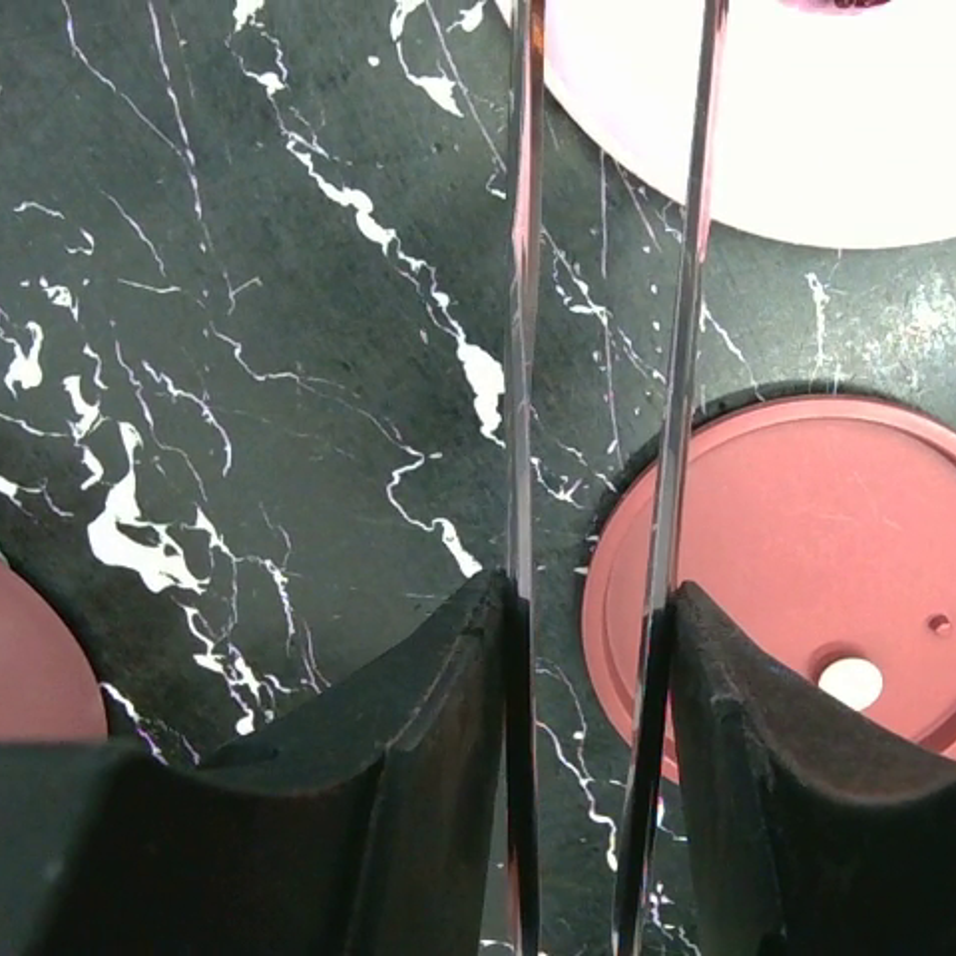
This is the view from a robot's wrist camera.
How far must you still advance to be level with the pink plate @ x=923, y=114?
The pink plate @ x=923, y=114 is 5.3 inches ahead.
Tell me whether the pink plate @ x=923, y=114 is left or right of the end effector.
Going by the photo, right.
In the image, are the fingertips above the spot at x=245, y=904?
Yes.
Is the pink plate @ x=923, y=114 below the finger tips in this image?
No.
